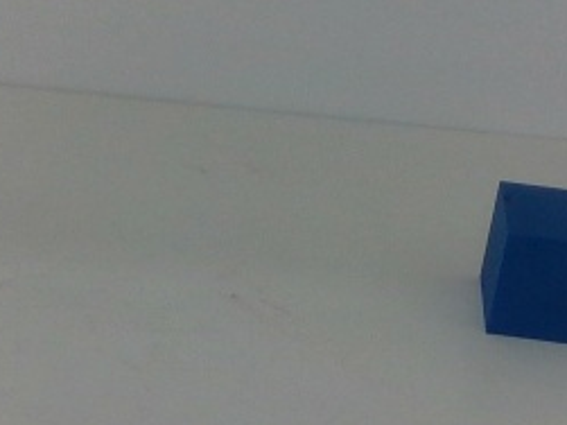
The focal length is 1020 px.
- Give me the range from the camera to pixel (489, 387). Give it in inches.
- 16.3in.
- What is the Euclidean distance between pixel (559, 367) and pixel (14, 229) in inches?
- 10.2in.
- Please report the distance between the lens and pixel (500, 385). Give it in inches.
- 16.4in.
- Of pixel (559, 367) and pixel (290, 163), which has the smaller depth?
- Pixel (559, 367).
